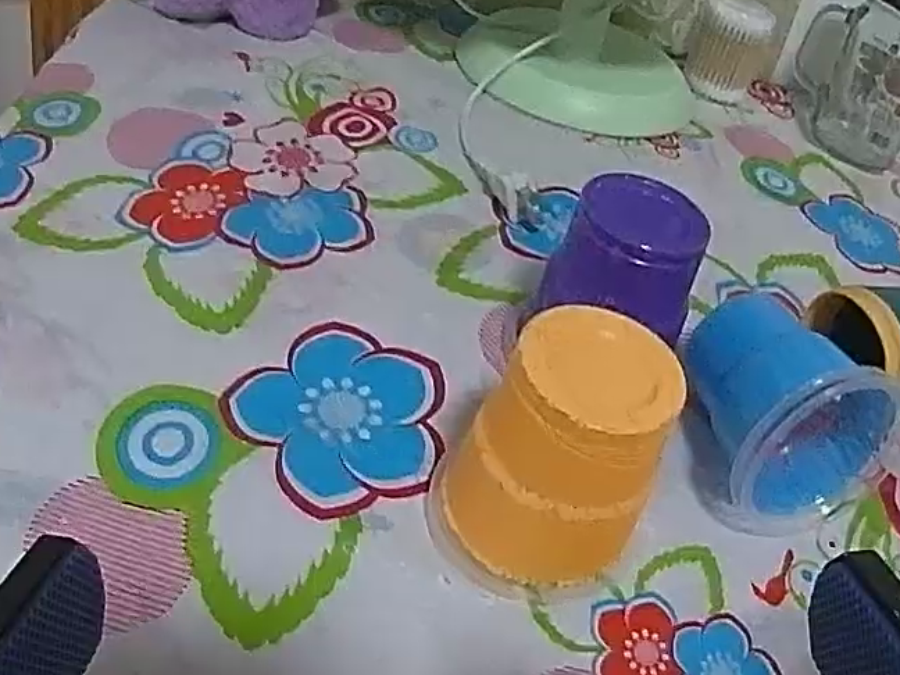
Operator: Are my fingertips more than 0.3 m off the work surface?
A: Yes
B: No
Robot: B
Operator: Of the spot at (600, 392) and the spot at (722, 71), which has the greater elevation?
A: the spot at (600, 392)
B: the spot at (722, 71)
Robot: A
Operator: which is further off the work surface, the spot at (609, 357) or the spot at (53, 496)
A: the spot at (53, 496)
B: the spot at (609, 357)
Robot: B
